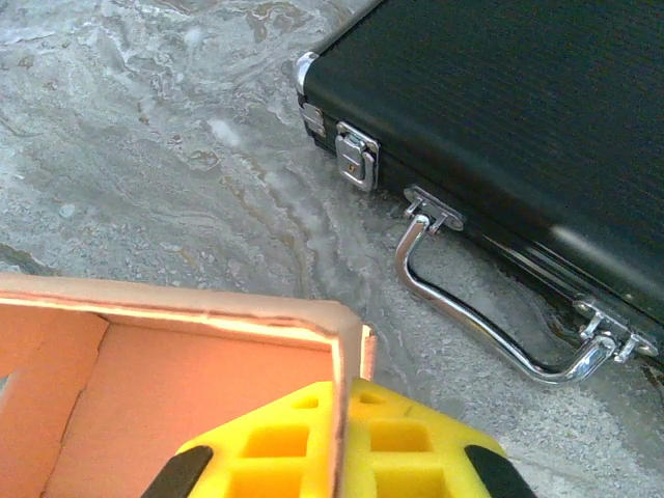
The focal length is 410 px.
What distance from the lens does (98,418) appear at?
0.654 feet

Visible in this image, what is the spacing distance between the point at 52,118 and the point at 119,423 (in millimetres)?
237

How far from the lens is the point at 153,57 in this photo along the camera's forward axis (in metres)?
0.321

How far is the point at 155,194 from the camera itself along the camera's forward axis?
0.262 m

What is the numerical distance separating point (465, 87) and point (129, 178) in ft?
0.710

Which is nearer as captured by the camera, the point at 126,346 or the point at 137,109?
the point at 126,346

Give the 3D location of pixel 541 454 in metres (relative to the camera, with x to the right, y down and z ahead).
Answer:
(0.093, 0.092, 0.180)

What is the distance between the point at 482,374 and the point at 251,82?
0.248 m

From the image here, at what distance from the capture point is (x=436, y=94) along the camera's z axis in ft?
0.627

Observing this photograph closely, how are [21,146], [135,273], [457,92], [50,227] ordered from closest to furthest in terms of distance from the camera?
[457,92] → [135,273] → [50,227] → [21,146]

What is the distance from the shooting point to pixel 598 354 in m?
0.170

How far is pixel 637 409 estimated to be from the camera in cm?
18.4

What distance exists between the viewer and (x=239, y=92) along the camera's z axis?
294 mm

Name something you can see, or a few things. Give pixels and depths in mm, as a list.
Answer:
- thin upright wall (337, 406): 75 mm

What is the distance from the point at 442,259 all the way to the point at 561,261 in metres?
0.065

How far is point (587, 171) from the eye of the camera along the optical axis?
16.5 centimetres

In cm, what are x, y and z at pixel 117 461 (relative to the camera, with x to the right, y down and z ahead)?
(-10.3, 10.1, 19.1)

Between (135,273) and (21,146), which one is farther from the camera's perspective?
(21,146)
